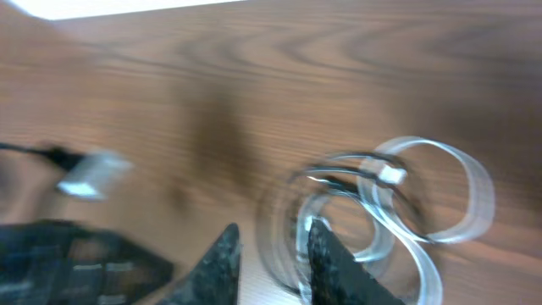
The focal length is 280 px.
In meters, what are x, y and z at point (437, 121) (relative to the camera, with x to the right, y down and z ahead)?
(0.194, -0.034, 0.314)

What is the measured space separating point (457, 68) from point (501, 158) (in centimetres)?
11.6

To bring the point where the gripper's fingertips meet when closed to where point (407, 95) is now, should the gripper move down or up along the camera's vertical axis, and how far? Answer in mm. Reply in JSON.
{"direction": "up", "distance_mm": 103}

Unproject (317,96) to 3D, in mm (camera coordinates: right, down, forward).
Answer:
(66, -75, 376)

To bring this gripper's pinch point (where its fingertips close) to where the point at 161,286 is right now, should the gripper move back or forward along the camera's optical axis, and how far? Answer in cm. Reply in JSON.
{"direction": "forward", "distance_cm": 12.5}

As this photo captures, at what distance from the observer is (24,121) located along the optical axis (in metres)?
0.597

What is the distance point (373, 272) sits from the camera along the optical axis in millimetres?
291

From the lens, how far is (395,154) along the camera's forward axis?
1.047 ft

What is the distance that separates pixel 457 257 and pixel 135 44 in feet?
2.024

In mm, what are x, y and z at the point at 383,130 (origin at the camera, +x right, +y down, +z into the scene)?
(139, -25, 332)

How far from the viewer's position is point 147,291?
209mm

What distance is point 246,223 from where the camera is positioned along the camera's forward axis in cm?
35.5

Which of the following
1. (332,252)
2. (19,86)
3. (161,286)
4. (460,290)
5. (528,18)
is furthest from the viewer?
(19,86)

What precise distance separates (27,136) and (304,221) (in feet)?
2.023

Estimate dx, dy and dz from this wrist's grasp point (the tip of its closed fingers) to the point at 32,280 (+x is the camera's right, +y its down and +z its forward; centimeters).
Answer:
(-15.7, 5.1, 8.6)

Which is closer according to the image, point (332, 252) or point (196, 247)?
point (332, 252)

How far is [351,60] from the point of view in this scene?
37.4cm

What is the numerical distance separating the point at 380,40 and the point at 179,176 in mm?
344

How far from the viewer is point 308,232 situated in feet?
1.067

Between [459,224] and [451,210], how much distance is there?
14 mm

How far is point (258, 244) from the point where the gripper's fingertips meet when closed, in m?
0.260

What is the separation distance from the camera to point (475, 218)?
0.902 feet

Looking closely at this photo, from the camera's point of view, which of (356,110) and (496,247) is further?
(356,110)

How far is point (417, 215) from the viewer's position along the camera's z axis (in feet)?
0.961

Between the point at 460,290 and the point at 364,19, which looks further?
the point at 364,19

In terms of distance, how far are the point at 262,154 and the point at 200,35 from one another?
0.265 metres

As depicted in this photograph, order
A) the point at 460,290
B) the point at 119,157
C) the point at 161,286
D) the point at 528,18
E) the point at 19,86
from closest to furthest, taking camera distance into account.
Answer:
the point at 161,286, the point at 460,290, the point at 528,18, the point at 119,157, the point at 19,86
